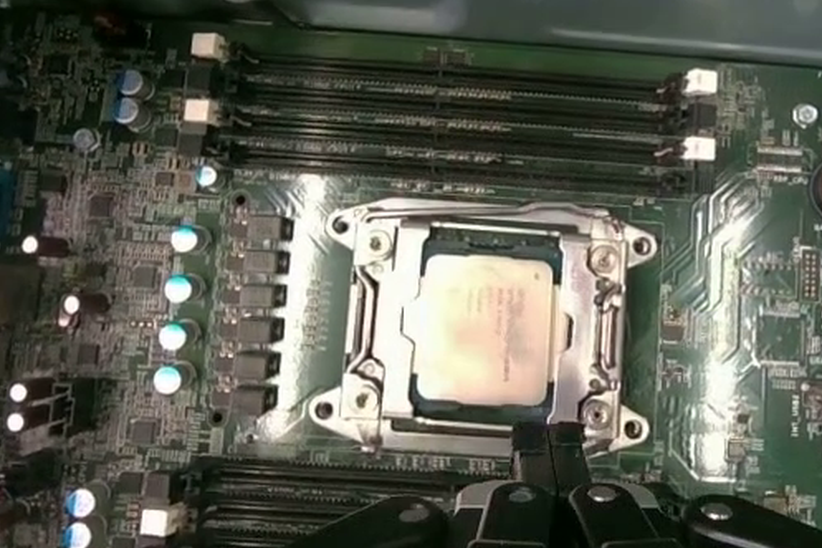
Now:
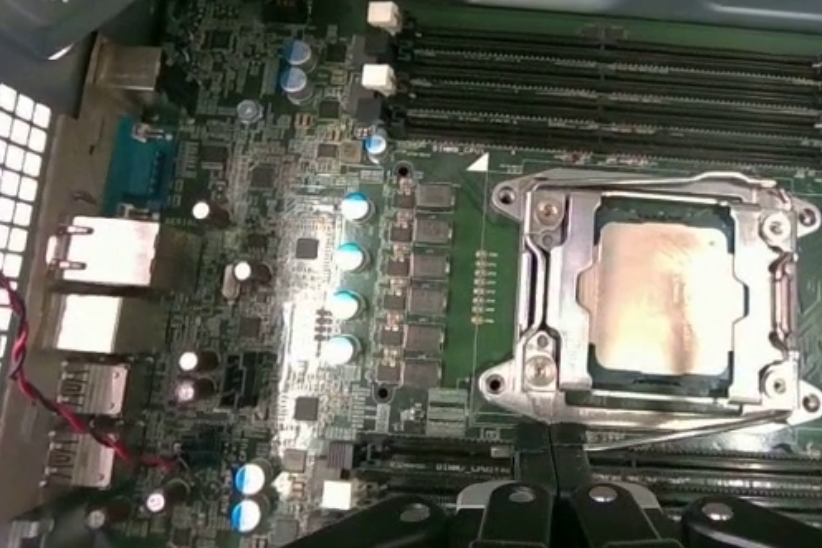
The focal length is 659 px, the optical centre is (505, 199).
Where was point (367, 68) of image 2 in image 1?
[189, 103]
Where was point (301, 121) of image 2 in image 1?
[139, 149]
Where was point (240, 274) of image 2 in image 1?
[69, 307]
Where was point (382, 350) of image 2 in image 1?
[217, 376]
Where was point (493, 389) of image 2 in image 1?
[322, 415]
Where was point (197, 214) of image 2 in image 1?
[27, 247]
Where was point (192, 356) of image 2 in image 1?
[22, 388]
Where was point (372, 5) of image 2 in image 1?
[196, 38]
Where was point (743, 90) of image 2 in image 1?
[583, 117]
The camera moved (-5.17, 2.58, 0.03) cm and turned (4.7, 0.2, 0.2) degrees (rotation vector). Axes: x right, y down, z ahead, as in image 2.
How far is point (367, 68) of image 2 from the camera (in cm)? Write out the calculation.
In image 1: (189, 103)
Lens distortion: small
Corrected for the turn = (189, 103) rotated by (-4.7, -0.2, -0.2) degrees = (189, 159)
Disparity in x = 189 - 367 = -178 px
Pixels from centre = 189 - 505 = -316 px
Depth = (focal length * move right - pixels from centre * move ahead) / disparity = (659 * (-5.17) - (-316) * 0.03) / (-178) = (-3407.03 - (-9.48)) / (-178) = -3397.55 / (-178) = 19.1 cm
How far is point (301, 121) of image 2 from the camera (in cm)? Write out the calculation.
In image 1: (139, 149)
Lens distortion: small
Corrected for the turn = (139, 149) rotated by (-4.7, -0.2, -0.2) degrees = (137, 204)
Disparity in x = 137 - 301 = -164 px
Pixels from centre = 137 - 505 = -368 px
Depth = (focal length * move right - pixels from centre * move ahead) / disparity = (659 * (-5.17) - (-368) * 0.03) / (-164) = (-3407.03 - (-11.04)) / (-164) = -3395.99 / (-164) = 20.7 cm
